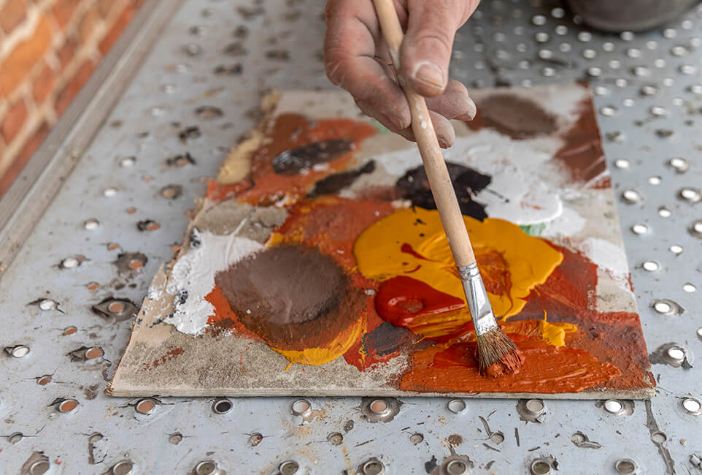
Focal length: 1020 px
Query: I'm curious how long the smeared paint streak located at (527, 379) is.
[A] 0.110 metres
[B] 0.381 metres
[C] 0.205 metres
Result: A
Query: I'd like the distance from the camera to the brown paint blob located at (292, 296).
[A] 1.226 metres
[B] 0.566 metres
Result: B
